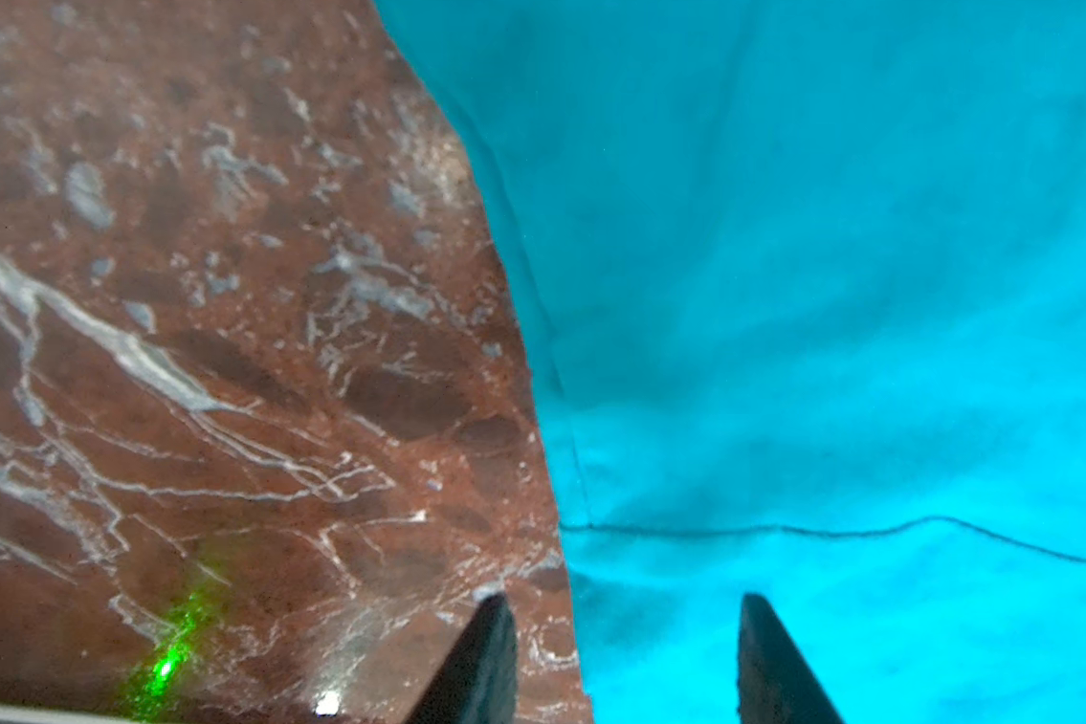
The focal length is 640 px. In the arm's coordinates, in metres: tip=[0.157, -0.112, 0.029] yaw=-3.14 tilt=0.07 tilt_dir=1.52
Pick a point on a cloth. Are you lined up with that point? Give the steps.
Cloth: at (974, 51)
Spot straight below the gripper: (617, 525)
Gap right in the picture ≈ 0.040 m
Gap up in the picture ≈ 0.074 m
Picture right, in the arm's axes = (cos(yaw), sin(yaw)) = (cos(-3.14), sin(-3.14)) = (-1.000, -0.002)
Picture up, in the arm's axes = (-sin(yaw), cos(yaw)) = (0.002, -1.000)
Move = gap right × picture right + gap up × picture up = 0.040 × (-1.000, -0.002) + 0.074 × (0.002, -1.000) = (-0.040, -0.074) m
New position = tip + move = (0.157, -0.112) + (-0.040, -0.074) = (0.117, -0.186) m
Distance to move = √((-0.040)² + (-0.074)²) = 0.084 m
Lined up (within 0.02 m)? 0.084 ≥ 0.02, so no
